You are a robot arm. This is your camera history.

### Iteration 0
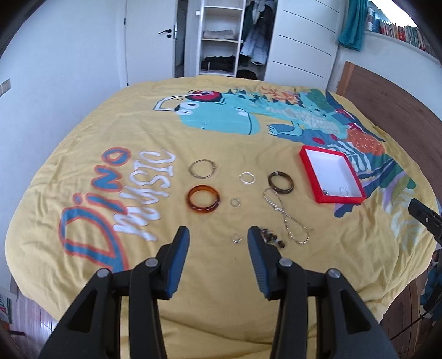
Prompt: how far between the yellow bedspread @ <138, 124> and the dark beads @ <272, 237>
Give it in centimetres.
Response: About 59 cm.


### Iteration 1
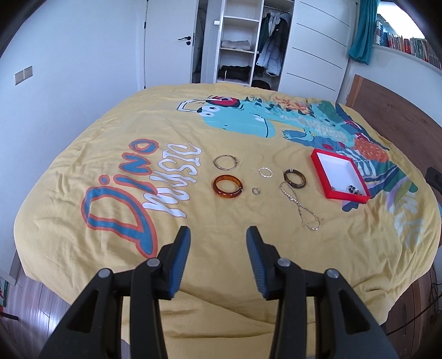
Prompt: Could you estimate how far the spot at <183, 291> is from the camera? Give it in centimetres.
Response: About 24 cm.

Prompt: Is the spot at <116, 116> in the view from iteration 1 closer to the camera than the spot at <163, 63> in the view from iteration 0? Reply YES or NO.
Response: YES.


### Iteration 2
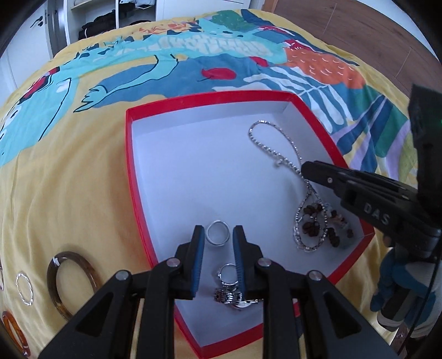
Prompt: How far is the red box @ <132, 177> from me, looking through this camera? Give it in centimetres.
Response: About 11 cm.


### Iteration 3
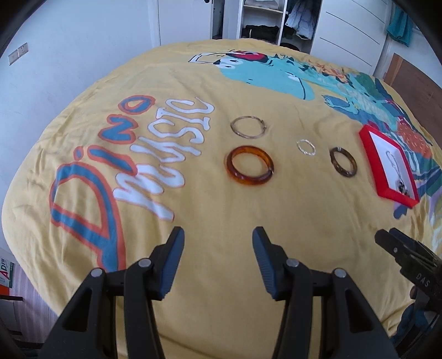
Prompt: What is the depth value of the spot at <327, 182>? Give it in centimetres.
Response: About 25 cm.

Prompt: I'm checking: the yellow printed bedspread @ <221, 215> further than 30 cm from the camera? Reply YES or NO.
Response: NO.

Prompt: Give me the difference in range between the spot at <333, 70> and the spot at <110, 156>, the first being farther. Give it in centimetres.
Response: About 44 cm.


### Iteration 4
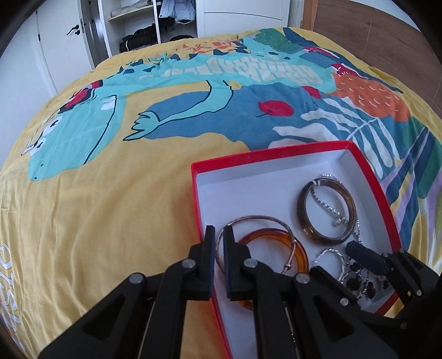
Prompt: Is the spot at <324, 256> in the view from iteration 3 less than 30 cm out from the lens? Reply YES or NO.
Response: YES.

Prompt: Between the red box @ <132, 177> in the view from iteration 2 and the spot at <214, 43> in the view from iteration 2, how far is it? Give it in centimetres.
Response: About 45 cm.


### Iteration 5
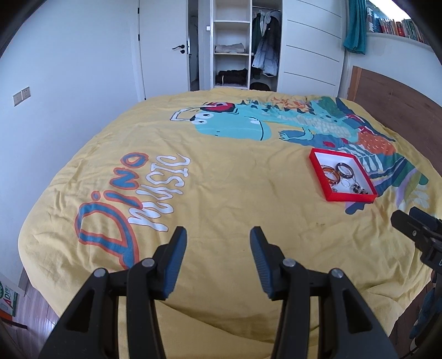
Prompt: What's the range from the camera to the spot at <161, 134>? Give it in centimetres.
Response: About 63 cm.

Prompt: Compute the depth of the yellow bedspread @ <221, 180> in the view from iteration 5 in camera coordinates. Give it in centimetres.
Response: About 45 cm.

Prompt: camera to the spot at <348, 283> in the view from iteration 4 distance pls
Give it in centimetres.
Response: About 12 cm.

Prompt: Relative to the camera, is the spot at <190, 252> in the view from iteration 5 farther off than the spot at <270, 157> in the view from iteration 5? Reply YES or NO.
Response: NO.

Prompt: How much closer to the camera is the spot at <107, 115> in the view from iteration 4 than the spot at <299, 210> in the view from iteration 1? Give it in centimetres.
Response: 13 cm.

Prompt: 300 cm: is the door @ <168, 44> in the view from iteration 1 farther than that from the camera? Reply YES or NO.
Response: NO.

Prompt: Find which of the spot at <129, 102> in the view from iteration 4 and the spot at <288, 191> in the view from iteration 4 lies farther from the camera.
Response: The spot at <129, 102> in the view from iteration 4.

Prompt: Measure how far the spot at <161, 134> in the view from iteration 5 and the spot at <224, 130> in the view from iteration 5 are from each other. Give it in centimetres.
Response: About 26 cm.

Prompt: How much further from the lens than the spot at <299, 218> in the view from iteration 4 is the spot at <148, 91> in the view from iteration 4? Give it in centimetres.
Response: About 15 cm.

